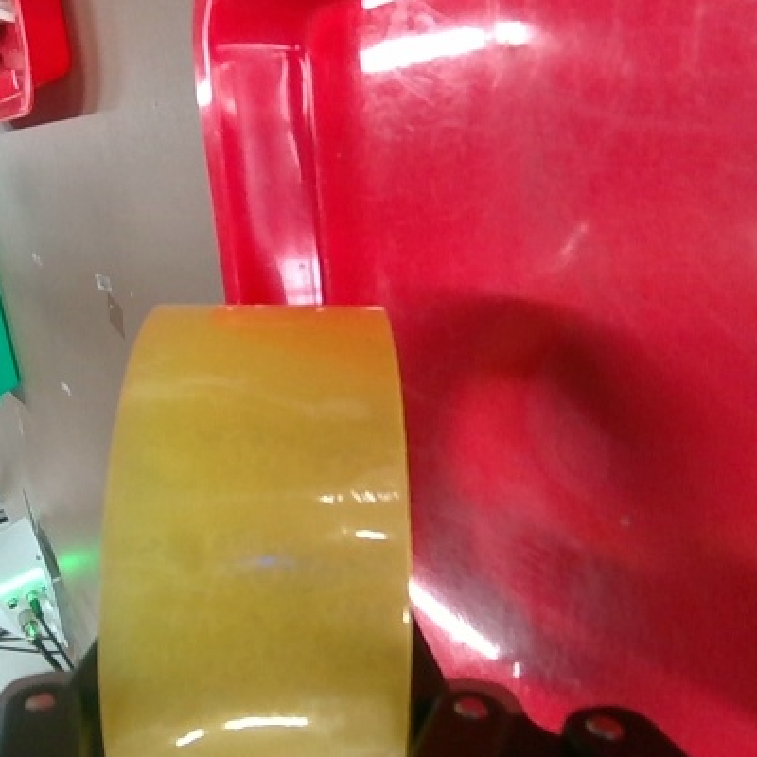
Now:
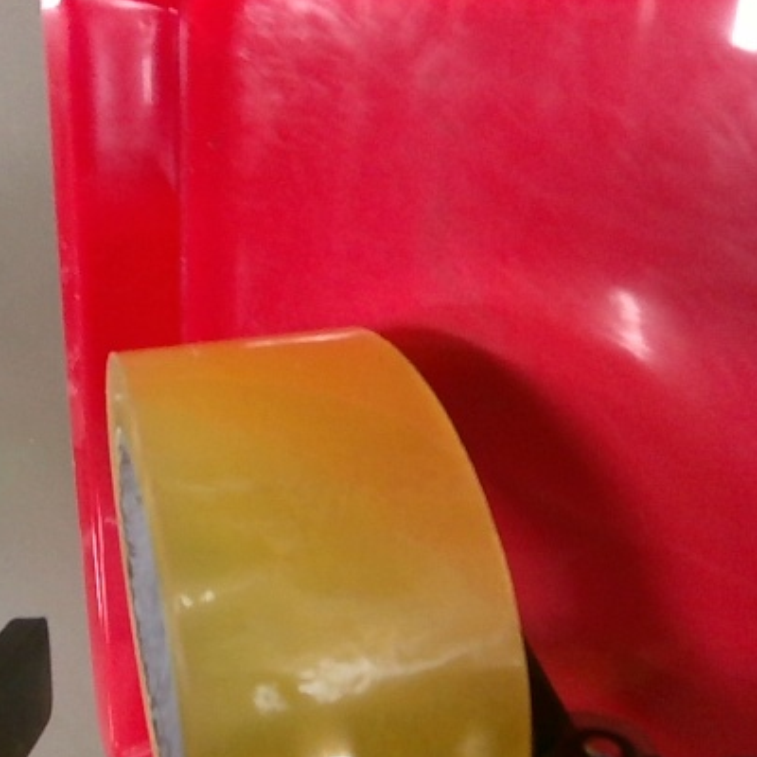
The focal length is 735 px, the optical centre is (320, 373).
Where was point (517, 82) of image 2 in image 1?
[591, 31]
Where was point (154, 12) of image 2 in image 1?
[282, 53]
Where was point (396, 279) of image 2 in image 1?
[510, 235]
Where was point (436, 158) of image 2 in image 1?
[530, 116]
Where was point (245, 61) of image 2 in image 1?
[359, 76]
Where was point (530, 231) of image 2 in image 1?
[622, 161]
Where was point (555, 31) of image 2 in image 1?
out of view
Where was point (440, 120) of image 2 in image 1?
[529, 82]
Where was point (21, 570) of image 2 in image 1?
hidden
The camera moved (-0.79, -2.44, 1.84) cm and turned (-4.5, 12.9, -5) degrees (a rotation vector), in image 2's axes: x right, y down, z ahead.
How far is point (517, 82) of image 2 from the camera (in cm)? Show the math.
Match in image 1: (591, 31)
Lens distortion: small
Corrected for the turn = (591, 31) rotated by (4.5, -12.9, 5) degrees = (451, -1)
Shift in y = -1 − 82 = -83 px
Pixels from centre = -1 − 373 = -374 px
Depth = (focal length × move down − pixels from centre × move ahead) ÷ shift = (735 × (-2.44) − (-374) × 1.84) ÷ (-83) = (-1793.4 − (-688.16)) ÷ (-83) = -1105.24 ÷ (-83) = 13.3 cm
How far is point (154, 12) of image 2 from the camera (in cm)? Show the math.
Match in image 1: (282, 53)
Lens distortion: small
Corrected for the turn = (282, 53) rotated by (4.5, -12.9, 5) degrees = (140, -41)
Shift in y = -41 − 12 = -53 px
Pixels from centre = -41 − 373 = -414 px
Depth = (focal length × move down − pixels from centre × move ahead) ÷ shift = (735 × (-2.44) − (-414) × 1.84) ÷ (-53) = (-1793.4 − (-761.76)) ÷ (-53) = -1031.64 ÷ (-53) = 19.5 cm
